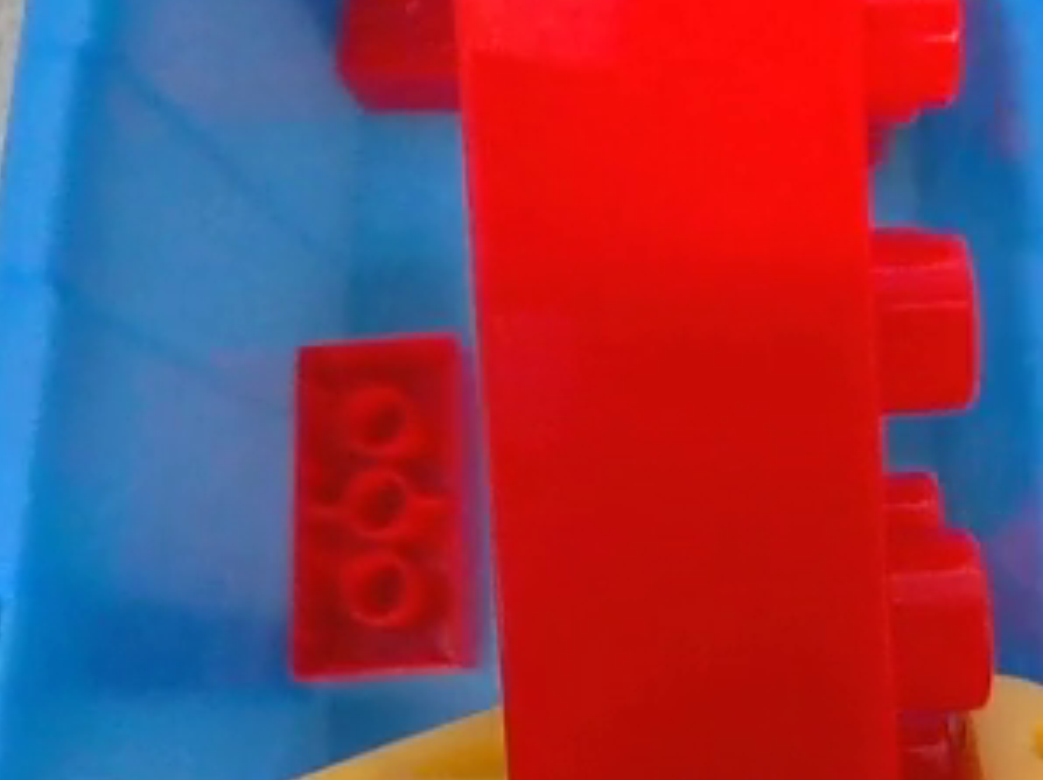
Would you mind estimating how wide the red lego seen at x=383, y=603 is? 3.2 cm
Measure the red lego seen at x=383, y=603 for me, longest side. 6.3 cm
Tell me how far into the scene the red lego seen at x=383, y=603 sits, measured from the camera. 25.8 cm
